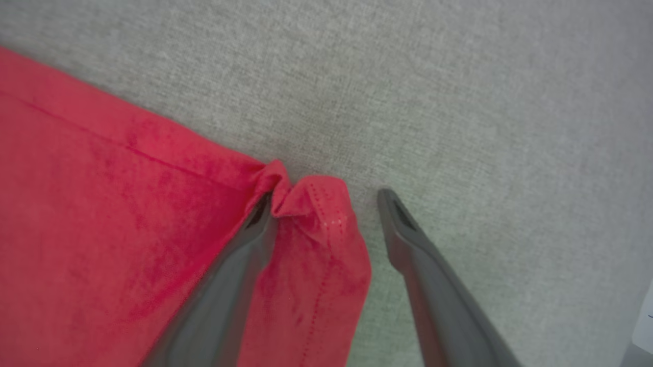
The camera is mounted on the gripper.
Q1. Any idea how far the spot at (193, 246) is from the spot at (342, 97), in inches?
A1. 2.9 in.

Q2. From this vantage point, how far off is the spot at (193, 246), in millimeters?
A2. 85 mm.

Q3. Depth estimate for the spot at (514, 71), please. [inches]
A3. 4.4 in.

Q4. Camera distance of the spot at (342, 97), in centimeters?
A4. 9.1 cm.

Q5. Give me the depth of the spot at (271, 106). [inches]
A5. 3.4 in.

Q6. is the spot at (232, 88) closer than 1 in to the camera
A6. No.

